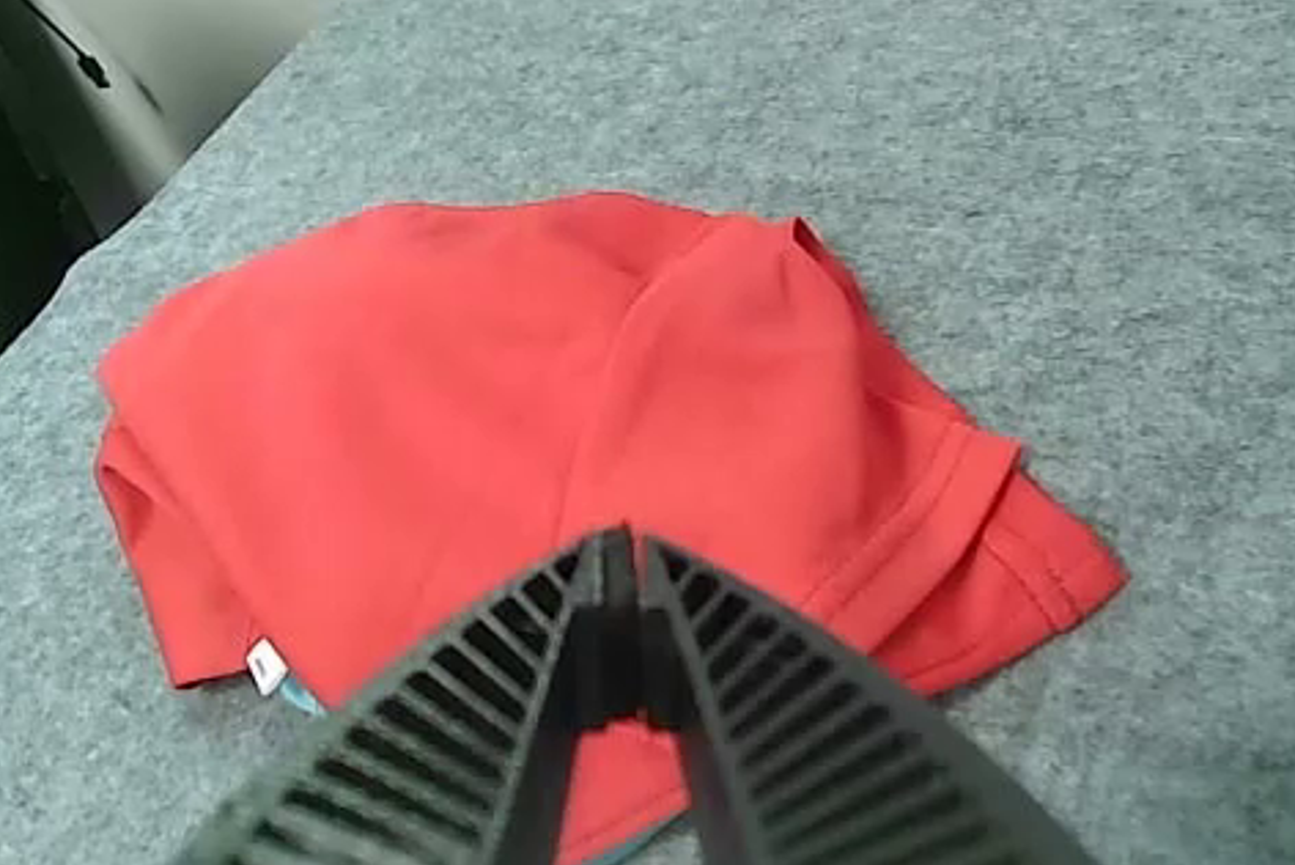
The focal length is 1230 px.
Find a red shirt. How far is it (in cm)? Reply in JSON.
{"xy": [470, 405], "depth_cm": 28.0}
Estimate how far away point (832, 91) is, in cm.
38.9
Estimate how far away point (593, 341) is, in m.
0.276
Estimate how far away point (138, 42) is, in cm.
92.5
